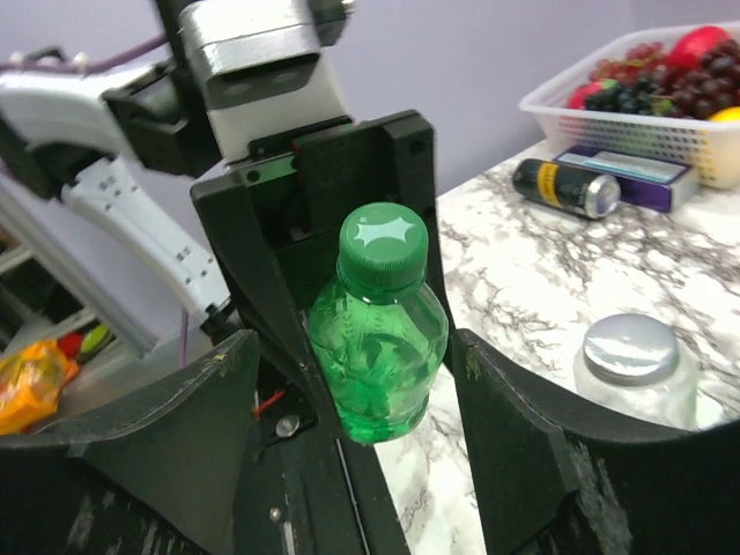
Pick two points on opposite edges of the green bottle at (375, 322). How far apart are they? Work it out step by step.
Physical size ≈ 5.7 cm
Edge pixels: (310, 338), (442, 307)
Size in the image = √((442 - 310)² + (338 - 307)²) = 136 px
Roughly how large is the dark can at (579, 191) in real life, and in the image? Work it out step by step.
Physical size ≈ 14.8 cm
Edge pixels: (514, 175), (618, 201)
Size in the image = √((618 - 514)² + (201 - 175)²) = 107 px
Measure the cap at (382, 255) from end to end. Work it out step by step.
Physical size ≈ 3.1 cm
Edge pixels: (381, 289), (386, 202)
Size in the image = √((386 - 381)² + (289 - 202)²) = 87 px
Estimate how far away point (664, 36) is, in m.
0.69
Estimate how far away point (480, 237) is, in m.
0.66
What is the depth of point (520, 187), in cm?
66.2
